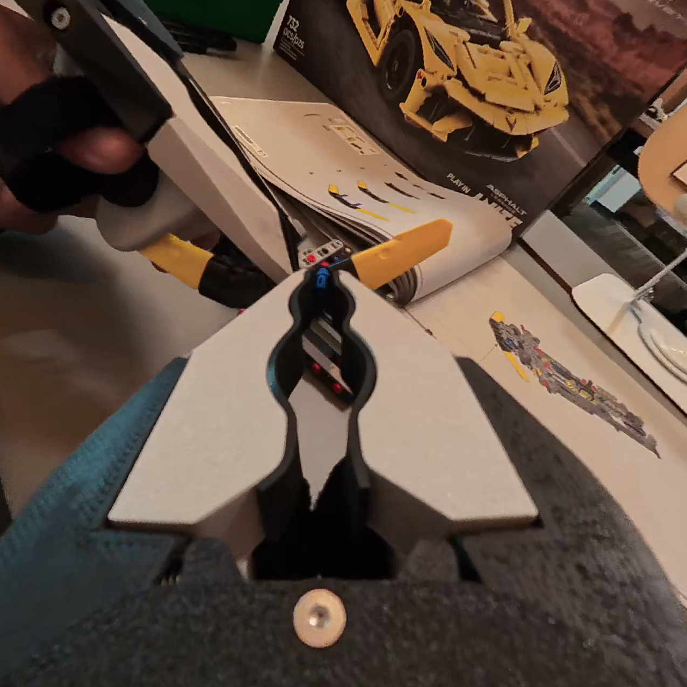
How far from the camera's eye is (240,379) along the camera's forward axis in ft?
0.292

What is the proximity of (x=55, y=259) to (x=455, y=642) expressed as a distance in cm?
23.5

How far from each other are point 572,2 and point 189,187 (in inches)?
15.96

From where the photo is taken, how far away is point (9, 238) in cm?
20.4

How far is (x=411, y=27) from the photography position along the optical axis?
0.428 meters

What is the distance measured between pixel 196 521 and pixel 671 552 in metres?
0.335

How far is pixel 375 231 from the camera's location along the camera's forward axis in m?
0.298

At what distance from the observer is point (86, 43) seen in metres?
0.116

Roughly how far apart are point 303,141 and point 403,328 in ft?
1.177

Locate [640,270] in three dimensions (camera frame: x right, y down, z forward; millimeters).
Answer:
(1942, -493, 2918)

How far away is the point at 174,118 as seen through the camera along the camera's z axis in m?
0.127

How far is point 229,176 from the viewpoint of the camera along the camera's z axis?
138 mm

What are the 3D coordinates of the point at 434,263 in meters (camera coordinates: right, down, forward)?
(0.063, -0.059, 0.311)

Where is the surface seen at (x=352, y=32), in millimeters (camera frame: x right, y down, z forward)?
(7, -345, 461)

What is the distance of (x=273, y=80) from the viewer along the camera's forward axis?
1.527 ft

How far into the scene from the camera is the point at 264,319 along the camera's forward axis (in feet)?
0.351

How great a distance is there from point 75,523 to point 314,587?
0.122 ft

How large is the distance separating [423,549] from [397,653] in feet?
0.047
